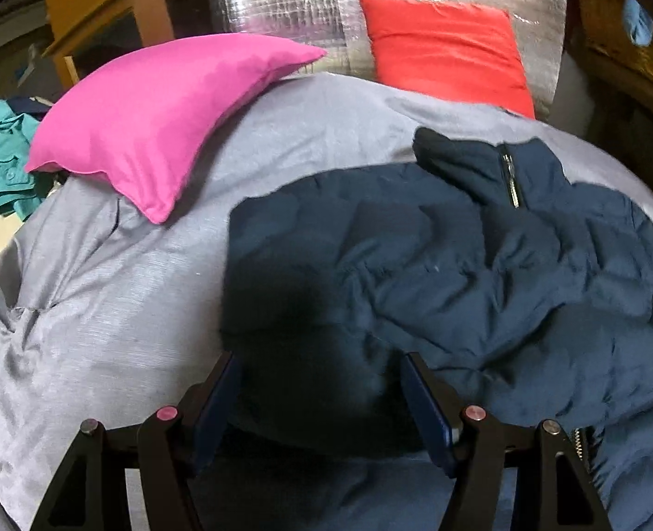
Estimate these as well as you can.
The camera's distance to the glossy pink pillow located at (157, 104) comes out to 22.3 cm.
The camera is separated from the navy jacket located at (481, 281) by 13.0 cm.
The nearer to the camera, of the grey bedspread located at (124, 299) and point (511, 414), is point (511, 414).
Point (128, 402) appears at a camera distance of 15.1 cm.
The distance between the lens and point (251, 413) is 11.8 cm.
